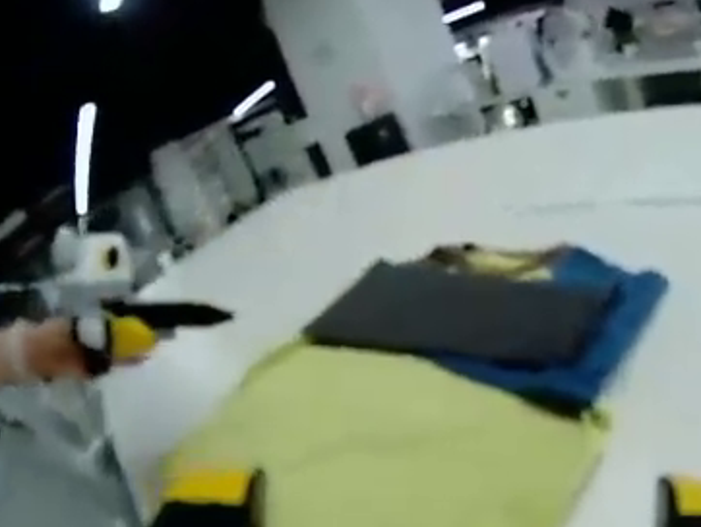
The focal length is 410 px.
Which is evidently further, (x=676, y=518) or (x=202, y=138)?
(x=202, y=138)

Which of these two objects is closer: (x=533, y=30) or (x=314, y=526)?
(x=314, y=526)

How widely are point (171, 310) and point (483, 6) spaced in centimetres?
611.6

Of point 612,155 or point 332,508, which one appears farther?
point 612,155

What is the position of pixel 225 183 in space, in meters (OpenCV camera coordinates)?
(-1.899, -1.182, 5.807)

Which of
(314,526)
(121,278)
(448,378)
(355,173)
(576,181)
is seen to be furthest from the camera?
(355,173)

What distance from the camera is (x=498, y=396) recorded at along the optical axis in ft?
0.81

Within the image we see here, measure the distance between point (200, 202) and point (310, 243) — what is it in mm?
5289

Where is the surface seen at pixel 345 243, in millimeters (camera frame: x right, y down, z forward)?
(-9, -36, 736)

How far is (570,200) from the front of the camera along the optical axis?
479 millimetres

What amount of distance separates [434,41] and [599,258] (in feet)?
10.78

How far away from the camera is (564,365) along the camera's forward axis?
0.23 meters

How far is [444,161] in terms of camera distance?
1.02m

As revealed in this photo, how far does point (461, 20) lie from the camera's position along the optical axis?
4.85 meters

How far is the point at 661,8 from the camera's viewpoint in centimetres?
362.0

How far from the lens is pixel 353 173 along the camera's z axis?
1.50m

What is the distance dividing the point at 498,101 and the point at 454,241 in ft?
7.36

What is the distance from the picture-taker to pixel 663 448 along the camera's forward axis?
150 millimetres

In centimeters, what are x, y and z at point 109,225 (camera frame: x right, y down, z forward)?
(-346.6, -56.1, 502.6)

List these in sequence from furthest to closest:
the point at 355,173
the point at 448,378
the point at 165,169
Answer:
the point at 165,169, the point at 355,173, the point at 448,378

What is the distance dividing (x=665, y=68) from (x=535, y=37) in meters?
0.83

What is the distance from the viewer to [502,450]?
0.21m

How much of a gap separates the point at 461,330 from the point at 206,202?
19.265 ft
